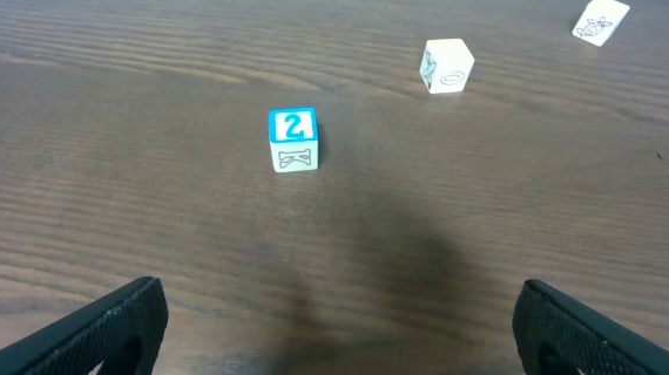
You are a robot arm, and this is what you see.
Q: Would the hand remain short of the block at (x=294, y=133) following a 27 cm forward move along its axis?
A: No.
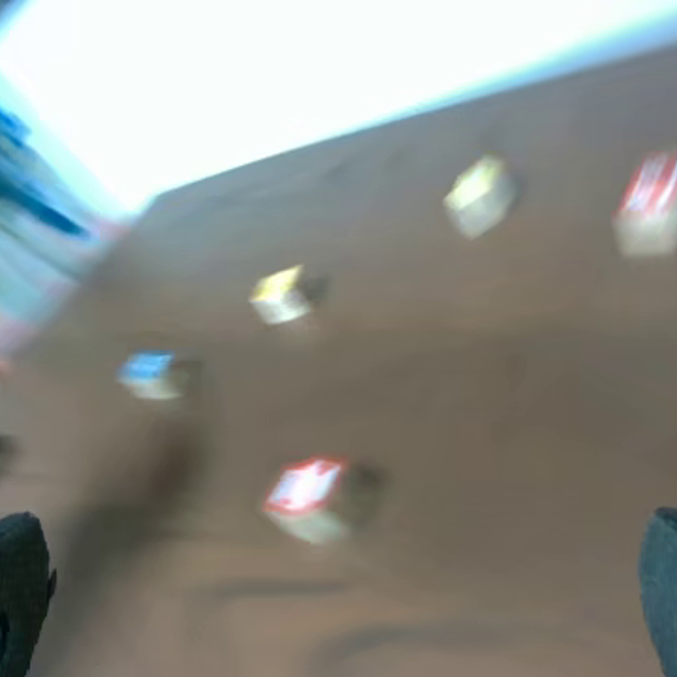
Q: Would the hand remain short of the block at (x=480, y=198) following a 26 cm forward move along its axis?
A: Yes.
